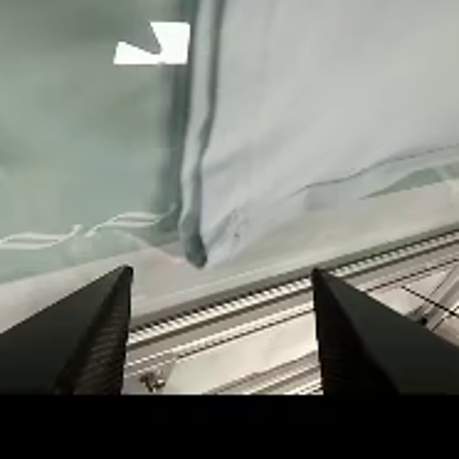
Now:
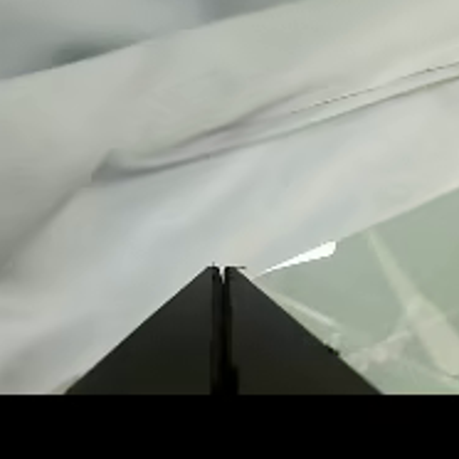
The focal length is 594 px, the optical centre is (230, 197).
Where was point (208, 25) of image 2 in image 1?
out of view
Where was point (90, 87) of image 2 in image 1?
out of view
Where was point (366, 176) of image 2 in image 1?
out of view
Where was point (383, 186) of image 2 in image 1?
out of view
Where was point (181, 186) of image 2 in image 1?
out of view
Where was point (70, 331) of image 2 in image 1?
out of view
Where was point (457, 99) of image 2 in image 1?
out of view
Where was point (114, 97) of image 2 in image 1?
out of view
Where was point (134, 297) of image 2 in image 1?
out of view
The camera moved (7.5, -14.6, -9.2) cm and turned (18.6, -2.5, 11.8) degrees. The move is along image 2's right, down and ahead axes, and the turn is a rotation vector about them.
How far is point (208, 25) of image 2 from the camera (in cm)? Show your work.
Same point in image 1: out of view, so can't triangulate
Depth ≈ 20.2 cm
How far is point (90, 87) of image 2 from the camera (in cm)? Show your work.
Same point in image 1: out of view, so can't triangulate
Depth ≈ 18.8 cm
